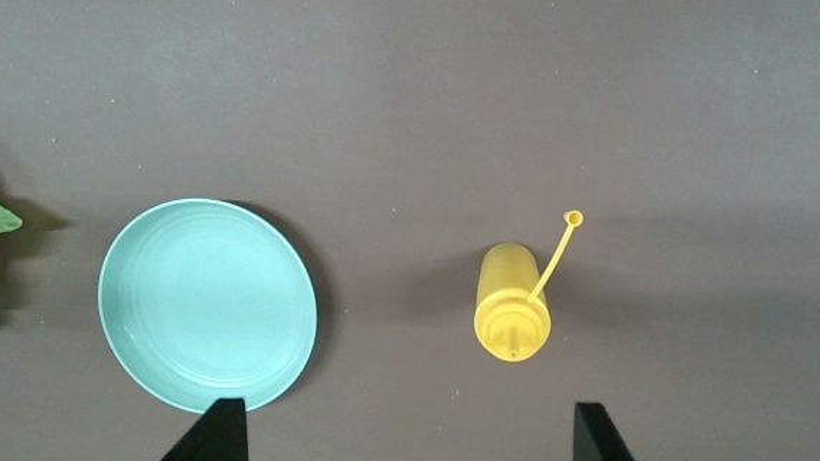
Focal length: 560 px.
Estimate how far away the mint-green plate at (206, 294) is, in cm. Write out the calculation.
True size ≈ 19.5 cm
Opposite edges: (100, 305), (314, 305)
Size in the image = 314 - 100 = 214 px
Depth = focal length · true size / size in the image = 560 · 19.5 / 214 = 51.0 cm
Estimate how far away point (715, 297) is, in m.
0.476
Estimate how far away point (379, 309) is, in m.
0.501
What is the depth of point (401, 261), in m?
0.492
